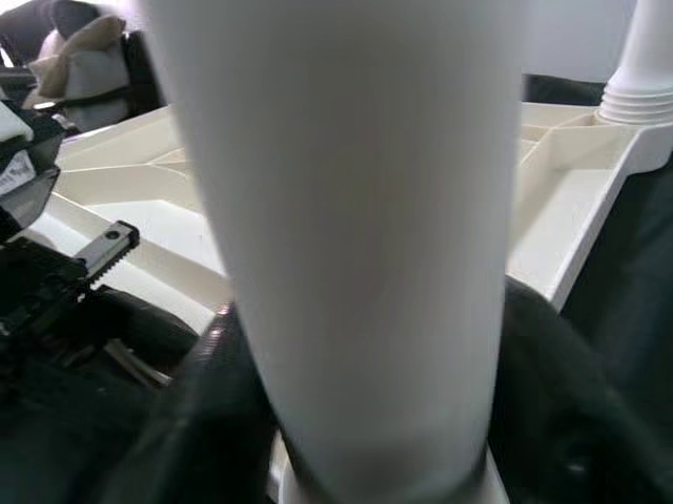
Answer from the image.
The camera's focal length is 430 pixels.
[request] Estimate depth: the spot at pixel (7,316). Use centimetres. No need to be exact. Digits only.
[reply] 15
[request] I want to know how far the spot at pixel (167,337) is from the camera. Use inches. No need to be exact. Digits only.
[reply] 7
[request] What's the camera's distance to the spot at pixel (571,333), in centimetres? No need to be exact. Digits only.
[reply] 6
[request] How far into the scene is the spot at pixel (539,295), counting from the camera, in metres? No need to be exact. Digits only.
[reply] 0.07
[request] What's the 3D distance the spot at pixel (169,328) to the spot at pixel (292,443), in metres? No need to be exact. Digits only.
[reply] 0.14
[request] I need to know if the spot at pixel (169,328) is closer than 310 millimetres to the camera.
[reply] yes
